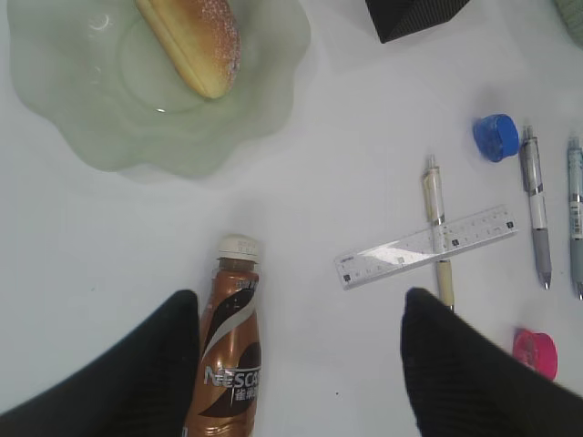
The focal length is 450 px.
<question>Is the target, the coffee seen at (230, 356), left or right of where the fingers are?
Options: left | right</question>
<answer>left</answer>
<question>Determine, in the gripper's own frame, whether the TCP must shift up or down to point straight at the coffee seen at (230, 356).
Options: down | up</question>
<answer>down</answer>
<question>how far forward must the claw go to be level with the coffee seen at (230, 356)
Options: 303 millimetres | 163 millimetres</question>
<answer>163 millimetres</answer>
